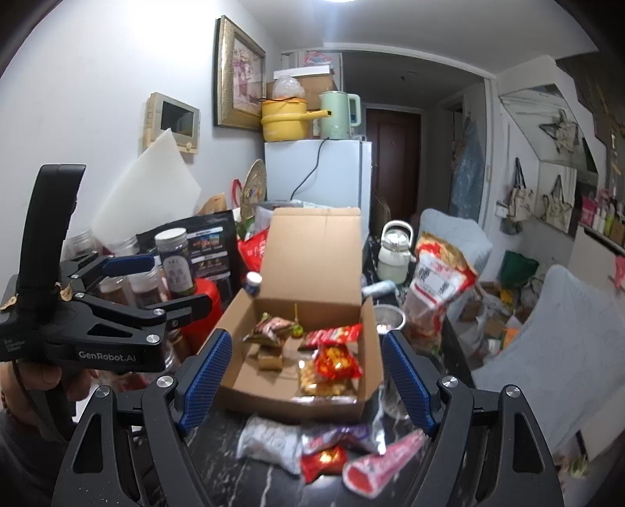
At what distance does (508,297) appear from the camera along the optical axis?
5.167 feet

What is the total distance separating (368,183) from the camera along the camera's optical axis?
1.06 m

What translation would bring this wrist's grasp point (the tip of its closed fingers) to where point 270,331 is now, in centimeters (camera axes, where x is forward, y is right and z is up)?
(29.2, -6.8, -8.2)

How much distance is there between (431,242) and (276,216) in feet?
1.25

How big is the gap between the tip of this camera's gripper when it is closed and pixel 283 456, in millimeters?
257

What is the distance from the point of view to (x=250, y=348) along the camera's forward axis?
0.49 meters

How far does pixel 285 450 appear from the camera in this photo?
0.854ft

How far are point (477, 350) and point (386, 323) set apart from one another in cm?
124.5

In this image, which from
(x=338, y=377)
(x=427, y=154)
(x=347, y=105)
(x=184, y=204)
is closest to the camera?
(x=338, y=377)

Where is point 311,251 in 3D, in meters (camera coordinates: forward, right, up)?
(0.555, 0.008, 0.034)

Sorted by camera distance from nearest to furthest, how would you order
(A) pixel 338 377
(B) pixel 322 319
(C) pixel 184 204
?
(A) pixel 338 377 → (B) pixel 322 319 → (C) pixel 184 204

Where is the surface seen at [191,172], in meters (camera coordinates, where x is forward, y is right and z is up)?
(0.663, -0.372, 0.298)

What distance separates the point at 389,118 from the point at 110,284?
13.195ft

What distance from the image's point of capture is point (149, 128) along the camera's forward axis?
1.379ft

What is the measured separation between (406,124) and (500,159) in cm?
227.1

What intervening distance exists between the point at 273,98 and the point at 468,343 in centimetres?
185.9

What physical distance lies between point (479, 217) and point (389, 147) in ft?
7.46

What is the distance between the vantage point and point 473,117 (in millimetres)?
1527

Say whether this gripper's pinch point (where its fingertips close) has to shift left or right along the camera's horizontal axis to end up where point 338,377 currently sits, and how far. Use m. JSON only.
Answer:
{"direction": "right", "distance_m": 0.050}

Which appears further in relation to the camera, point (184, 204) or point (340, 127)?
point (340, 127)

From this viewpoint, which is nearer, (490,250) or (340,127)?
(490,250)

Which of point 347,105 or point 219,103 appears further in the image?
point 347,105

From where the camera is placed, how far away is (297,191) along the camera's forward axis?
1122 millimetres

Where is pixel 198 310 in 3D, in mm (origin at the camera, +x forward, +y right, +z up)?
(150, -74, -30)

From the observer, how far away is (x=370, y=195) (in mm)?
1104

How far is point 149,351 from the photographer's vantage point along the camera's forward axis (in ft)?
0.30

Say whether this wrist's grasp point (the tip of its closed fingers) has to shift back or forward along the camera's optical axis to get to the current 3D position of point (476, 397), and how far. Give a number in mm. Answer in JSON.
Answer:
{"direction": "back", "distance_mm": 65}
